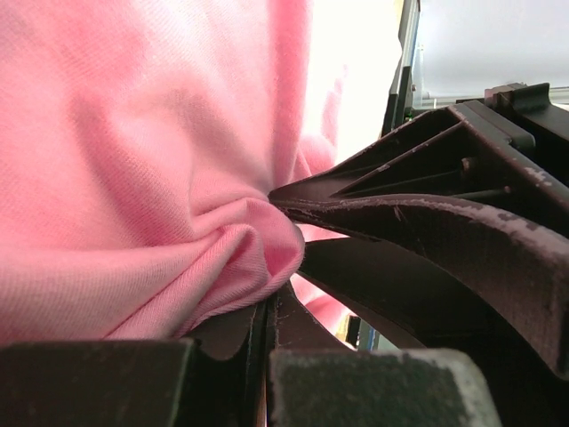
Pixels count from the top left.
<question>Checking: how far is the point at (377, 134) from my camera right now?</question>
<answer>35.0 centimeters or so.</answer>
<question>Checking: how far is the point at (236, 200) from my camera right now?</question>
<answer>11.2 centimeters or so.</answer>
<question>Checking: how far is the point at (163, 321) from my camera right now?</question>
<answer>7.4 centimeters or so.</answer>
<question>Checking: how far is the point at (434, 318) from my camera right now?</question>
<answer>10.9 centimeters or so.</answer>
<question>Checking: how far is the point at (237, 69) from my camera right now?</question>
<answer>11.8 centimeters or so.</answer>
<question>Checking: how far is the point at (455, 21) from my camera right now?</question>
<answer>62.8 centimeters or so.</answer>
